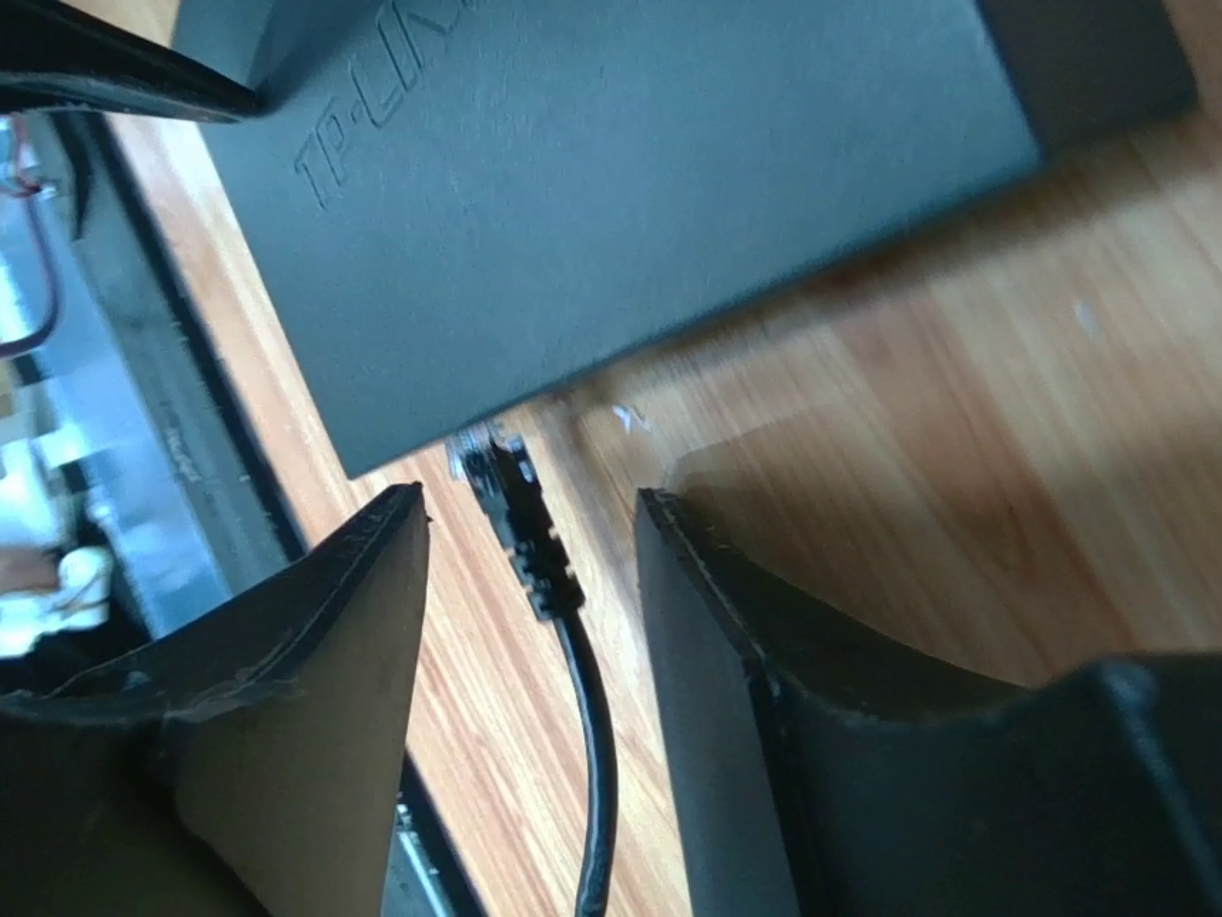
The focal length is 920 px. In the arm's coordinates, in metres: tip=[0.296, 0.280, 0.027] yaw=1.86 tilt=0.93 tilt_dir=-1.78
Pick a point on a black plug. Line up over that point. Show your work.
Black plug: at (508, 484)
Where the gripper would land: (615, 470)
Gap right in the image ≈ -0.009 m
Gap up in the image ≈ -0.001 m
Image right, in the arm's axes = (cos(yaw), sin(yaw)) = (cos(1.86), sin(1.86)) = (-0.285, 0.958)
Image up, in the arm's axes = (-sin(yaw), cos(yaw)) = (-0.958, -0.285)
Move = gap right × image right + gap up × image up = -0.009 × (-0.285, 0.958) + (-0.001) × (-0.958, -0.285) = (0.004, -0.008) m
New position = tip + move = (0.296, 0.280) + (0.004, -0.008) = (0.300, 0.272) m
Length of the move = √(0.004² + (-0.008)²) = 0.009 m
Lined up before moving (within 0.02 m)? 0.009 < 0.02, so yes
